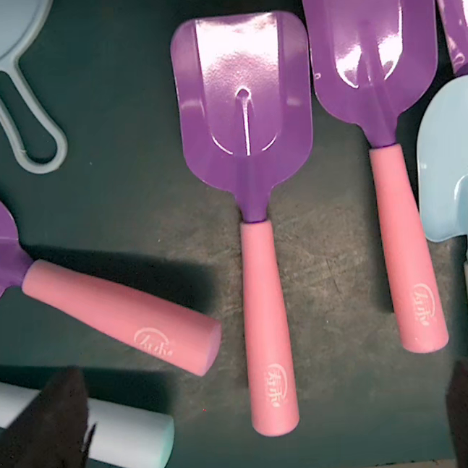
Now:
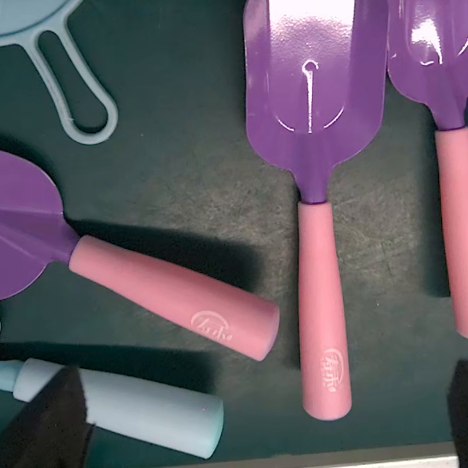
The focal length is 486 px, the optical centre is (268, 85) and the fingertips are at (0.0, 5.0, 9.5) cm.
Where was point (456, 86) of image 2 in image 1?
[385, 106]
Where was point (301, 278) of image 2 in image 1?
[245, 296]
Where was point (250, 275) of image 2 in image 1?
[200, 295]
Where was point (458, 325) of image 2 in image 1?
[402, 339]
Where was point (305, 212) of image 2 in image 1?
[246, 231]
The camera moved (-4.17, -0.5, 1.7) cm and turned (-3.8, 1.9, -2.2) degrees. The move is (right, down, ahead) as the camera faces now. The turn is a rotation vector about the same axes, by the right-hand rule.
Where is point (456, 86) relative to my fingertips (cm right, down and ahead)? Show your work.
Same point in image 1: (385, 106)
Lens distortion: small
Corrected for the turn = (385, 106) rotated by (3.8, -1.9, 2.2) degrees = (368, 78)
Shift in x = 368 − 456 = -88 px
Pixels from centre = 368 − 268 = 100 px
Depth = (focal length × move right − pixels from centre × move ahead) / shift = (486 × (-4.17) − 100 × 1.7) / (-88) = (-2026.62 − 170) / (-88) = -2196.62 / (-88) = 25.0 cm
Right of the camera = (x − centre x) × depth / focal length = (456 − 268) × 25.0 / 486 = 9.7 cm
Down from the camera = (y − centre y) × depth / focal length = (86 − 85) × 25.0 / 486 = 0.1 cm
From the fingertips = (right, down, depth) − fingertips = (9.7, 0.1, 25.0) − (0.0, 5.0, 9.5) = (9.7, -4.9, 15.5) cm
Is that point where the fingertips would close? no
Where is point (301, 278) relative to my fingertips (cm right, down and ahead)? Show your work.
Same point in image 1: (245, 296)
Lens distortion: small
Corrected for the turn = (245, 296) rotated by (3.8, -1.9, 2.2) degrees = (222, 258)
Shift in x = 222 − 301 = -79 px
Pixels from centre = 222 − 268 = -46 px
Depth = (focal length × move right − pixels from centre × move ahead) / shift = (486 × (-4.17) − (-46) × 1.7) / (-79) = (-2026.62 − (-78.2)) / (-79) = -1948.42 / (-79) = 24.7 cm
Right of the camera ≈ 1.7 cm
Down from the camera ≈ 9.2 cm
From the fingertips = (right, down, depth) − fingertips = (1.7, 9.2, 24.7) − (0.0, 5.0, 9.5) = (1.7, 4.2, 15.2) cm
Is that point where the fingertips would close? no
